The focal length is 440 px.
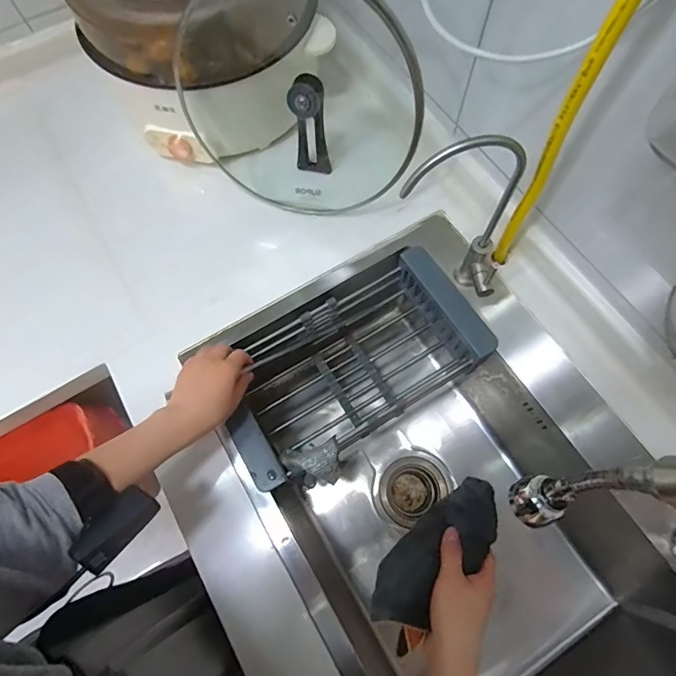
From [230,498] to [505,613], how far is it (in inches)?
17.60

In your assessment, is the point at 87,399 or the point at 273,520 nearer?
the point at 273,520

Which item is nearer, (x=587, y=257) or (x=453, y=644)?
(x=453, y=644)

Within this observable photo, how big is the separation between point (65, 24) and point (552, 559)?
1212mm

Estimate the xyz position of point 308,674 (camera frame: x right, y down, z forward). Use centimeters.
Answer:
(-3.3, 37.7, 49.0)

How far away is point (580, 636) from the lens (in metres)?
0.637

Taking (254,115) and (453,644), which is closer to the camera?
(453,644)

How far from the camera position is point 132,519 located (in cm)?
37.8

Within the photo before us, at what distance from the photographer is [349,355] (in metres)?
0.676

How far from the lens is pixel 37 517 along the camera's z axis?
0.356 meters

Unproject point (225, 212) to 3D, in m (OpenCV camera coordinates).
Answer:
(-0.174, -0.194, 0.671)

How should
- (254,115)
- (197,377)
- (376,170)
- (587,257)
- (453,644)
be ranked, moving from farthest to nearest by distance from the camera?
1. (376,170)
2. (254,115)
3. (587,257)
4. (197,377)
5. (453,644)

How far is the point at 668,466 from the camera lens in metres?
0.259

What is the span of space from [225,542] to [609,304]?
0.564 metres

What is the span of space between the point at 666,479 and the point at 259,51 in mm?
687

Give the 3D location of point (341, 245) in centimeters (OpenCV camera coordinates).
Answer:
(0.5, -14.0, 65.9)

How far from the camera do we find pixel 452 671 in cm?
36.6

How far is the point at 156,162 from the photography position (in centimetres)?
71.5

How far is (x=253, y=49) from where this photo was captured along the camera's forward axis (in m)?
0.616

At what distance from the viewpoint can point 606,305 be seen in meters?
0.564

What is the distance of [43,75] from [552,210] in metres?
0.906

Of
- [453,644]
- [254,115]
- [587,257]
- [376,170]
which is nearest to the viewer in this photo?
[453,644]

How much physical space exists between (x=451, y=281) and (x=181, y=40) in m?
0.471
